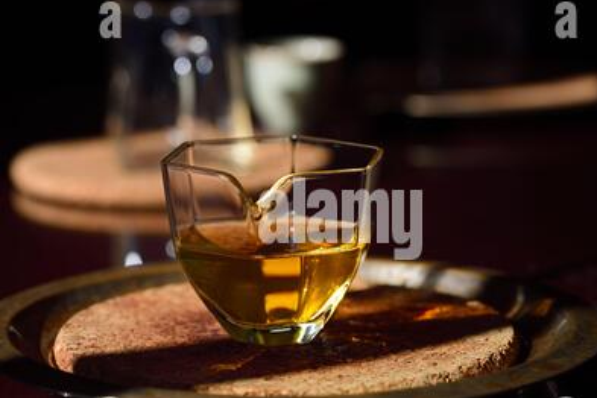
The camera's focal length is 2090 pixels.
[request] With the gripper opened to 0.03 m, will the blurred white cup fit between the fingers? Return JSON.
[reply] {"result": false}
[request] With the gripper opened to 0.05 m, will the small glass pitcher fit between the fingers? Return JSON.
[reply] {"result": false}
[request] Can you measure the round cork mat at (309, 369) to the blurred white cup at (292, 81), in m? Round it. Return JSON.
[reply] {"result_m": 0.66}
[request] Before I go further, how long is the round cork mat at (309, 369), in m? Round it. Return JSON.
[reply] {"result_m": 0.16}
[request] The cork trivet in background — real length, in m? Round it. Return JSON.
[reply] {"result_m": 0.17}
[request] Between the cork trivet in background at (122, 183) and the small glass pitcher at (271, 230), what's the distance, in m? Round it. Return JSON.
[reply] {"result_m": 0.41}
